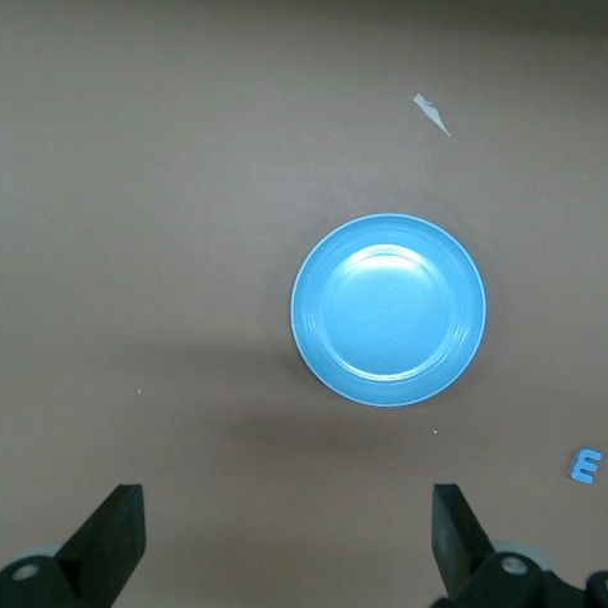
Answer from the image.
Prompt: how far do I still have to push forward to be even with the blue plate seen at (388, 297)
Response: around 35.8 cm

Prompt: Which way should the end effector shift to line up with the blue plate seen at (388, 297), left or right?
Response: right

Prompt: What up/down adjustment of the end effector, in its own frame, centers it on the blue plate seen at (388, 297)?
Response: up 4.4 cm

